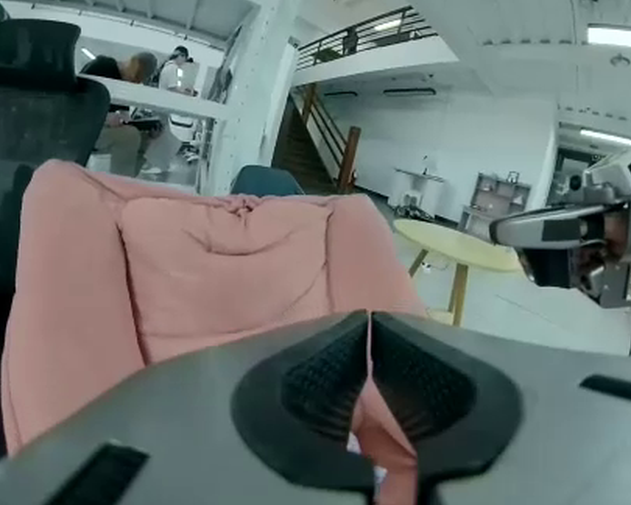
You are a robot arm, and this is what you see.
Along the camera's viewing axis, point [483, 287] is 2173 mm out.
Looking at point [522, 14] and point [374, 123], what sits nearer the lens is point [522, 14].
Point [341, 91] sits 5231 mm from the camera.
